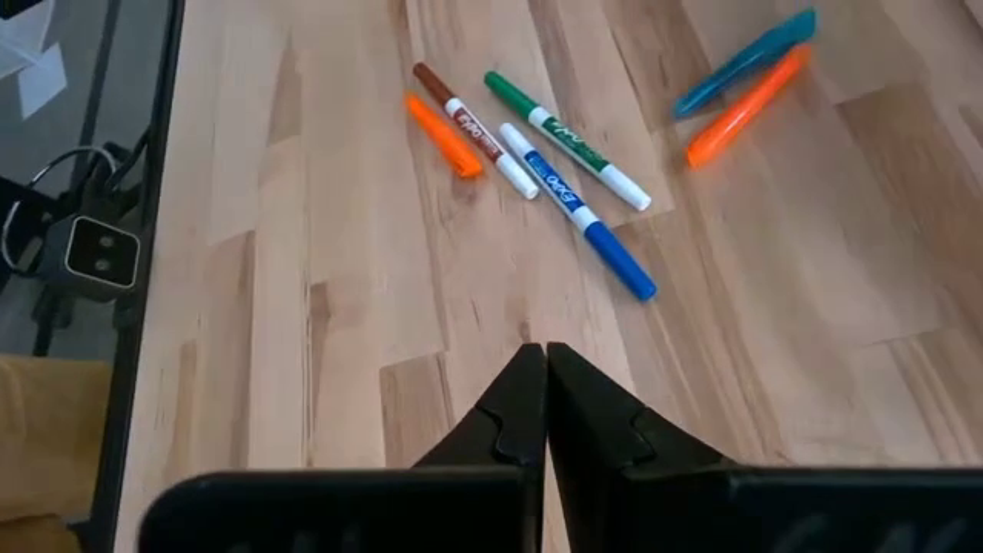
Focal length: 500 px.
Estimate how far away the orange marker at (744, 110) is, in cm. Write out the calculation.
Physical size ≈ 8.8 cm
Edges: (689, 161), (809, 50)
Size in the image = √((809 − 689)² + (161 − 50)²) = 163 px
Distance from the camera = focal length × physical size ÷ size in the image = 500 × 8.8 ÷ 163 = 27.0 cm
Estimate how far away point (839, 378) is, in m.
0.206
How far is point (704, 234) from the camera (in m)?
0.245
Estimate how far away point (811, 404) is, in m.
0.206
